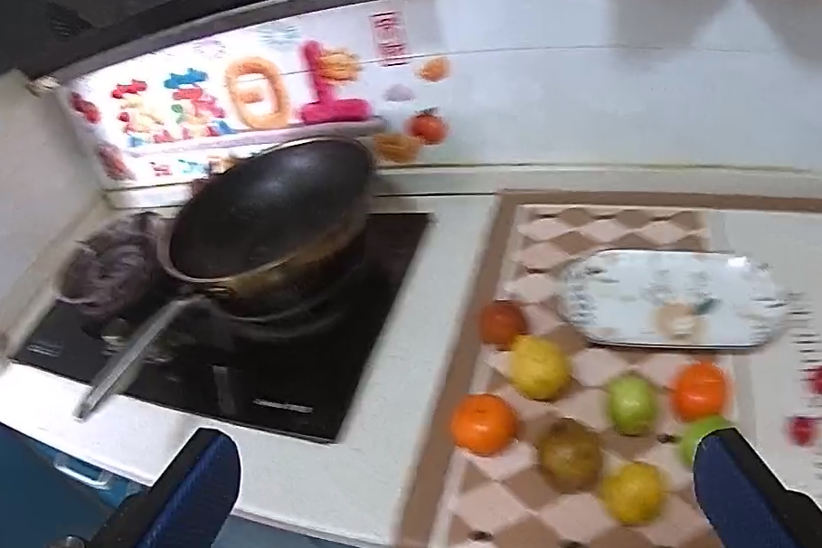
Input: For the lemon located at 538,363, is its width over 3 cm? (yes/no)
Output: Yes
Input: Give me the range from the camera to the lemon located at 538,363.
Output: Estimated at 53 cm.
